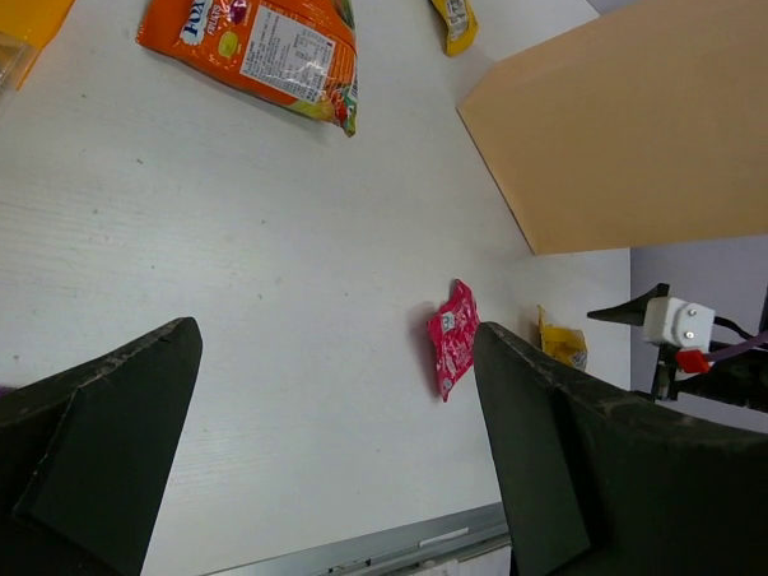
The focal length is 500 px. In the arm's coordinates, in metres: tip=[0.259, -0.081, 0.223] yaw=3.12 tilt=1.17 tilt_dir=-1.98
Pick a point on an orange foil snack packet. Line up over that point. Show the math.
Orange foil snack packet: at (266, 28)
Spot straight below the gripper: (118, 334)
Offset right in the picture: about 0.069 m
Offset up in the picture: about 0.210 m
Picture right, in the arm's axes = (cos(yaw), sin(yaw)) = (cos(3.12), sin(3.12)) = (-1.000, 0.022)
Picture up, in the arm's axes = (-sin(yaw), cos(yaw)) = (-0.022, -1.000)
Move = offset right * picture right + offset up * picture up = 0.069 * (-1.000, 0.022) + 0.210 * (-0.022, -1.000) = (-0.074, -0.208) m
Target = tip + move = (0.259, -0.081) + (-0.074, -0.208) = (0.185, -0.289) m
Distance to move = sqrt((-0.074)^2 + (-0.208)^2) = 0.221 m
Lined up before the move (within 0.02 m)? 0.221 >= 0.02, so no
